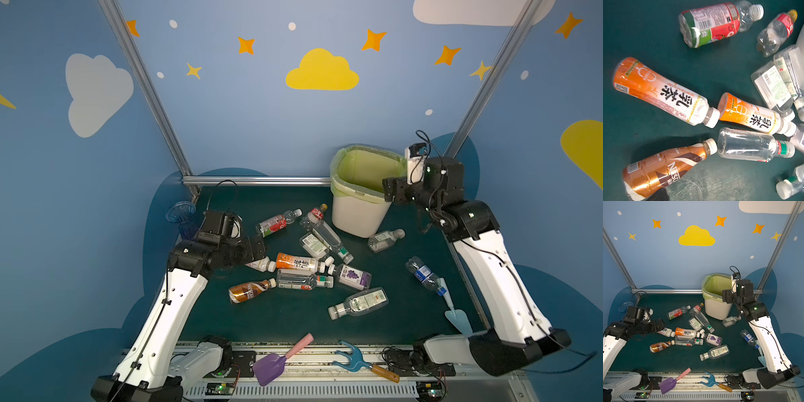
<question>What's the range from the camera to the orange-label bottle at (x=660, y=93)?</question>
<answer>26.6 cm</answer>
<question>Report the depth value at the spot at pixel (x=760, y=52).</question>
<answer>37.2 cm</answer>
<question>Depth to the spot at pixel (x=754, y=64), please.</question>
<answer>36.6 cm</answer>
<question>Guess how far the spot at pixel (x=654, y=3) is from the lens.</question>
<answer>33.4 cm</answer>
<question>How far into the scene is the spot at pixel (x=778, y=22), counting from the camera?</question>
<answer>32.8 cm</answer>
<question>From where this photo was taken, how far away is the spot at pixel (x=724, y=29)?</question>
<answer>30.3 cm</answer>
<question>I want to know how far the spot at pixel (x=717, y=12) is from the camera.</question>
<answer>29.2 cm</answer>
